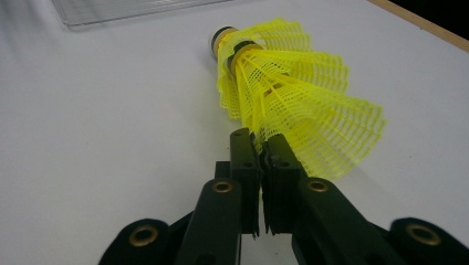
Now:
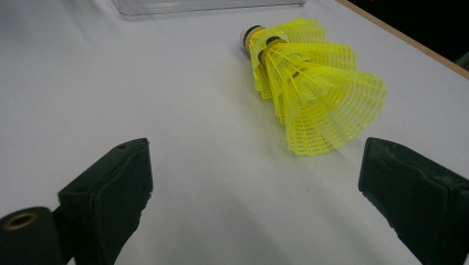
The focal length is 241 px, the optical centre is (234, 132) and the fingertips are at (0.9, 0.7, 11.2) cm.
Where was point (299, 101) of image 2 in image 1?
[265, 131]
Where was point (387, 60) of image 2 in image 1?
[395, 52]
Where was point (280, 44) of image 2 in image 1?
[254, 50]
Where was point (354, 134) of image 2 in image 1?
[343, 170]
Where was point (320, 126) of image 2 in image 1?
[302, 156]
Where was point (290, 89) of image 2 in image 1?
[258, 113]
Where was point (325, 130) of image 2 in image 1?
[308, 162]
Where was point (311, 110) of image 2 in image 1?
[288, 138]
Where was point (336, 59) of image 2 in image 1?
[323, 72]
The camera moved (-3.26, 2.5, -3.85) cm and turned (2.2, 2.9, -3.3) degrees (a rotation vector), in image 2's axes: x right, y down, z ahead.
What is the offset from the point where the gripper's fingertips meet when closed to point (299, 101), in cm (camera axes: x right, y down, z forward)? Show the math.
Same point in image 1: (265, 131)
Lens distortion: small
With the camera's turn undone = (265, 131) rotated by (-2.2, -2.9, 3.3) degrees = (252, 142)
Disparity in x = 252 - 299 = -47 px
Pixels from centre = 252 - 234 = 18 px
Depth = (focal length · move right - pixels from centre · move ahead) / disparity = (241 · (-3.26) - 18 · (-3.85)) / (-47) = (-785.66 - (-69.3)) / (-47) = -716.36 / (-47) = 15.2 cm
Right of the camera = (x - centre x) · depth / focal length = (299 - 234) · 15.2 / 241 = 4.1 cm
Down from the camera = (y - centre y) · depth / focal length = (101 - 132) · 15.2 / 241 = -2.0 cm
From the fingertips = (right, down, depth) - fingertips = (4.1, -2.0, 15.2) - (0.9, 0.7, 11.2) = (3.2, -2.7, 4.0) cm
Is that point where the fingertips would close? no
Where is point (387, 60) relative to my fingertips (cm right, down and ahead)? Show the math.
Same point in image 1: (395, 52)
Lens distortion: small
With the camera's turn undone = (395, 52) rotated by (-2.2, -2.9, 3.3) degrees = (380, 73)
Disparity in y = 73 - 60 = 13 px
Pixels from centre = 73 - 132 = -59 px
Depth = (focal length · move down - pixels from centre · move ahead) / disparity = (241 · 2.5 - (-59) · (-3.85)) / 13 = (602.5 - 227.15) / 13 = 375.35 / 13 = 28.9 cm
Right of the camera ≈ 18.6 cm
Down from the camera ≈ -8.7 cm
From the fingertips = (right, down, depth) - fingertips = (18.6, -8.7, 28.9) - (0.9, 0.7, 11.2) = (17.7, -9.4, 17.7) cm
Is that point where the fingertips would close? no
